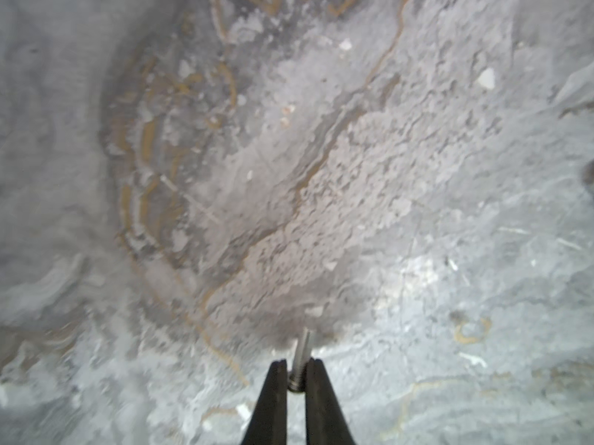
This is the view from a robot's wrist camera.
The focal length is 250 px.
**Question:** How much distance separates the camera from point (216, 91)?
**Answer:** 0.080 metres

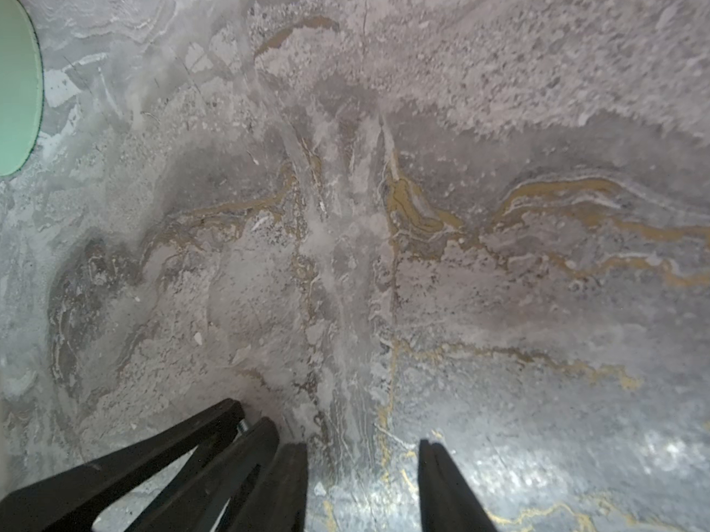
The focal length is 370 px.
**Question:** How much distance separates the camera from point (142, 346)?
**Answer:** 0.204 metres

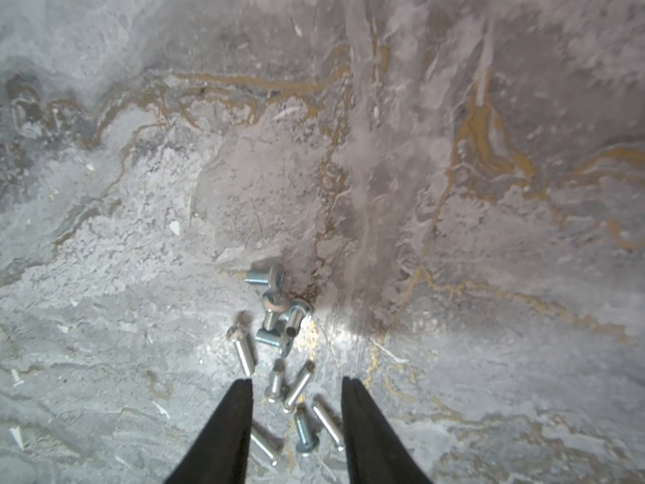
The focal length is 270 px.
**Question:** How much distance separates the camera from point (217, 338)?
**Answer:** 0.127 metres

